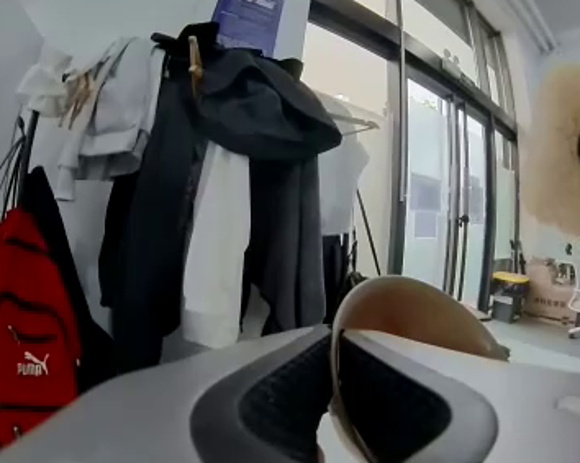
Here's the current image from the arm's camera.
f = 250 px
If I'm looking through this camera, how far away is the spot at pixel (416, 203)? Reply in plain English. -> Roughly 6.1 feet from the viewpoint.
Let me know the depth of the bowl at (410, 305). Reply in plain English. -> Depth: 0.4 feet.
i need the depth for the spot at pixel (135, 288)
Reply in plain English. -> It's roughly 1.7 feet from the lens.
